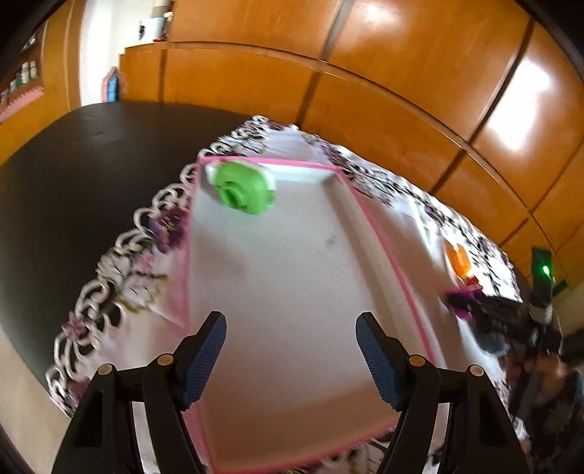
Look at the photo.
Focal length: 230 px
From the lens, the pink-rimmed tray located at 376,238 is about 0.230 m away.
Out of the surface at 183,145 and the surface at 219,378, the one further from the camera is the surface at 183,145.
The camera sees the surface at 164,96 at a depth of 0.408 m.
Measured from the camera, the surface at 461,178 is 0.430 m away.
